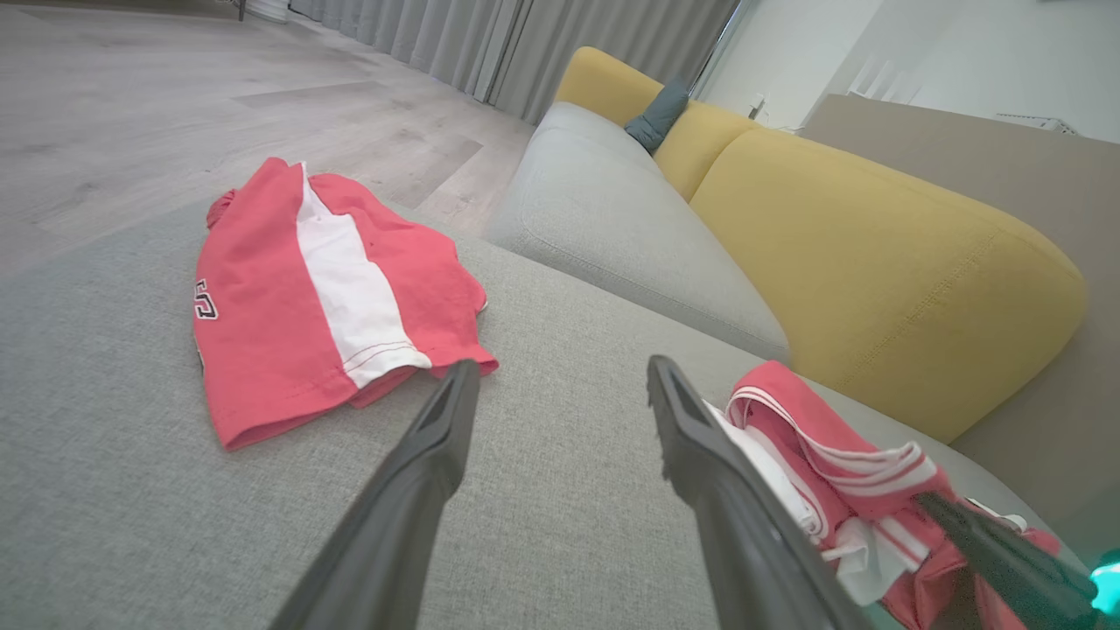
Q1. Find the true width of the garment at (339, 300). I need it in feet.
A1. Maybe 0.5 ft.

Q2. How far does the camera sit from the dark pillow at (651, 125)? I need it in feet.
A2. I'd estimate 7.5 ft.

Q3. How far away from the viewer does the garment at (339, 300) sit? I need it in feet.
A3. It's 0.7 ft away.

